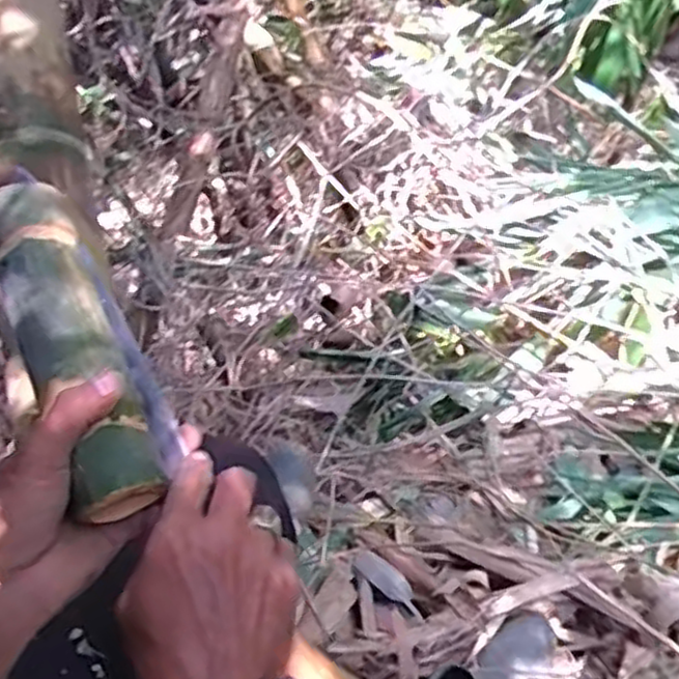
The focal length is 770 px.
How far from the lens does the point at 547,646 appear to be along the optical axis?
1.128 meters

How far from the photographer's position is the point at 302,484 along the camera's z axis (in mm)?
1058

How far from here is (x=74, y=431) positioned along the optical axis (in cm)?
39.1

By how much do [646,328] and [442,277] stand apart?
45.0 cm

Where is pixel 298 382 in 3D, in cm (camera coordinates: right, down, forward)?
(-9.7, 10.0, 181.3)

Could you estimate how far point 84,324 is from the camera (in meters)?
0.425

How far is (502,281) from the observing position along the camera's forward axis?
1711 millimetres

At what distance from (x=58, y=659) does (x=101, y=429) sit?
180 mm

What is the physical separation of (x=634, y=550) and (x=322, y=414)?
0.741 m

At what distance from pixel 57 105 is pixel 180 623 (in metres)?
0.615

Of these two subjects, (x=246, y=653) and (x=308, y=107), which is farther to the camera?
(x=308, y=107)

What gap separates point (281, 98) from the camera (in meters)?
1.873

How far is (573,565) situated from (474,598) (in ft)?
0.551

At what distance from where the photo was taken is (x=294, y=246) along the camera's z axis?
188.8cm

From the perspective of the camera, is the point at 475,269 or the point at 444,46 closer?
the point at 475,269

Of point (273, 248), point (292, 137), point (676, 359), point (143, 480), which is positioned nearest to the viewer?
point (143, 480)

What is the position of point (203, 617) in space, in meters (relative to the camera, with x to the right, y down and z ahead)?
(-0.062, 0.127, 0.352)

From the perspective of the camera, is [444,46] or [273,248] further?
[444,46]

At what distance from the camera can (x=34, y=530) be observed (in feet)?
1.215

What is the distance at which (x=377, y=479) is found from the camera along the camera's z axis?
5.238ft

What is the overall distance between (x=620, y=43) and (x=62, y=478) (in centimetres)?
243.9

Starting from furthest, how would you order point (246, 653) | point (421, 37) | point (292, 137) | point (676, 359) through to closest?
point (421, 37), point (292, 137), point (676, 359), point (246, 653)

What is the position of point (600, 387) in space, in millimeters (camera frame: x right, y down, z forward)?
(538, 98, 1583)
